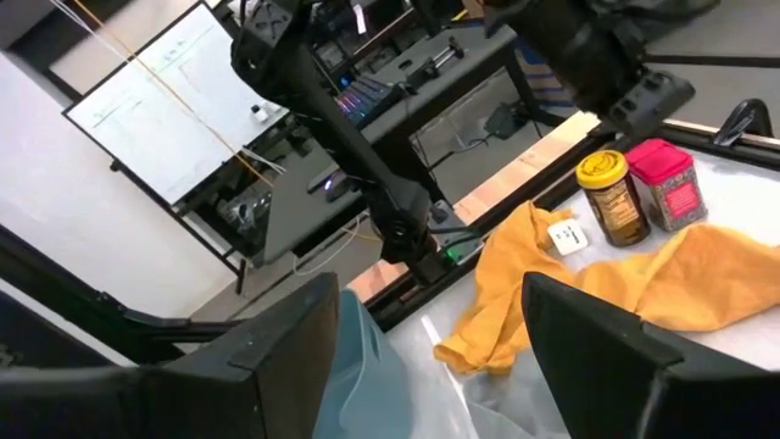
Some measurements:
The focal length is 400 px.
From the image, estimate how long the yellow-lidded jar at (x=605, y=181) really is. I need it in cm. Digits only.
11.0
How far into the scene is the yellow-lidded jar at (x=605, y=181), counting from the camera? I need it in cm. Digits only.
41.6
